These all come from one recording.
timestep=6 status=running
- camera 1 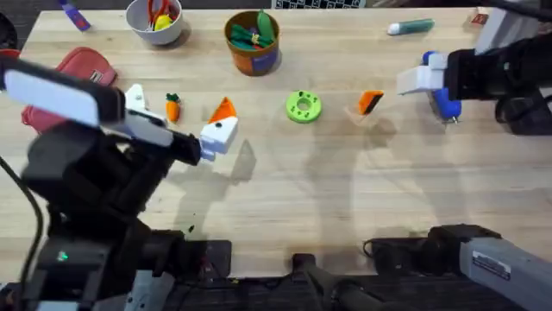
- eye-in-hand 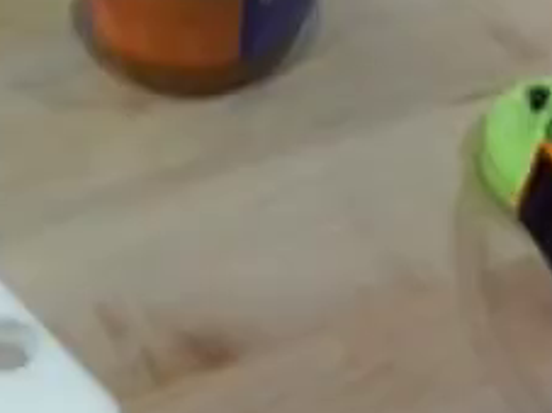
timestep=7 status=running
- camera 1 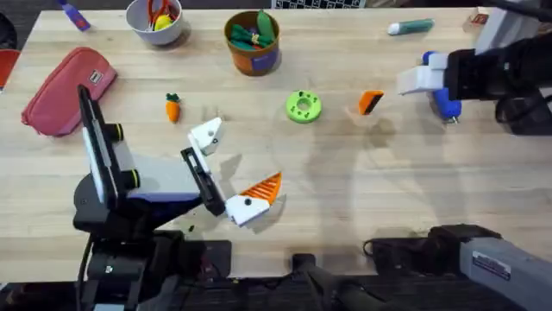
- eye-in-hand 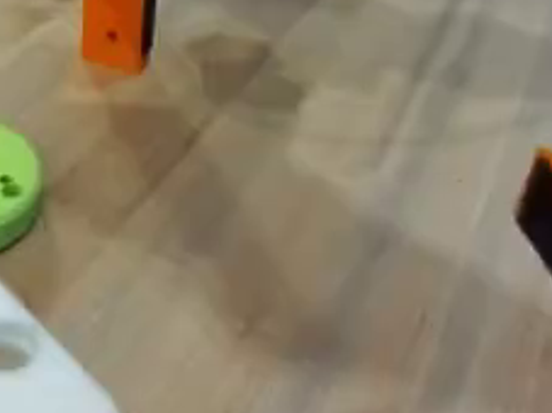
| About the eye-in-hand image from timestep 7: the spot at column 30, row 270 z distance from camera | 38 centimetres |
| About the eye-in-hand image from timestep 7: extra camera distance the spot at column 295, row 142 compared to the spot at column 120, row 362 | 14 centimetres |
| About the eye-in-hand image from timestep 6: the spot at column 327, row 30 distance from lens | 51 centimetres |
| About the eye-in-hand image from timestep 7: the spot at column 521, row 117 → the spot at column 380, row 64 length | 9 centimetres |
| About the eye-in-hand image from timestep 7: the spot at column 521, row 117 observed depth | 55 centimetres |
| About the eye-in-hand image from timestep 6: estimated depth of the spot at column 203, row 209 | 42 centimetres |
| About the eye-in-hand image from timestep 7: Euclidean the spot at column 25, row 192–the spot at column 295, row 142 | 16 centimetres |
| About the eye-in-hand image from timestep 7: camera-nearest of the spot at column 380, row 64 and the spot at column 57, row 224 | the spot at column 57, row 224 |
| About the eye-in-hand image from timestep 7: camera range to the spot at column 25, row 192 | 39 centimetres |
